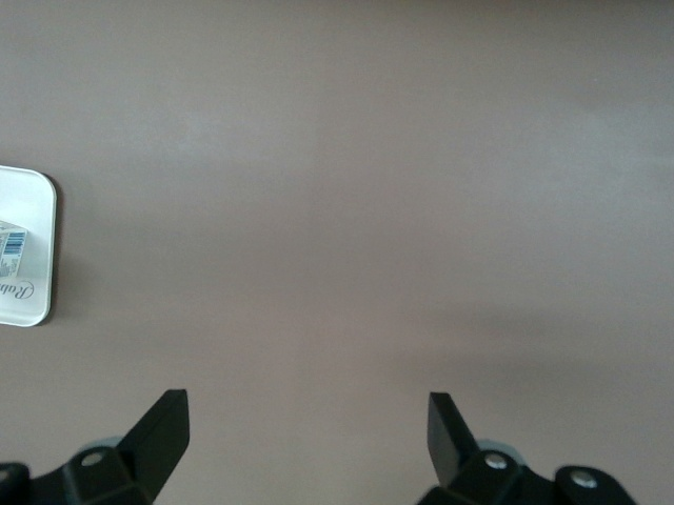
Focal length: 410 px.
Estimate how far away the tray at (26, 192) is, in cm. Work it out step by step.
Real span: about 21.9 cm
Opposite edges: (28, 170), (28, 326)
Span in the image = 326 - 170 = 156 px
Distance = focal length * real span / span in the image = 410 * 21.9 / 156 = 57.6 cm
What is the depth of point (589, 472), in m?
0.097
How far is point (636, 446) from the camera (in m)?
0.580
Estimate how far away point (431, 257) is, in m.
0.557
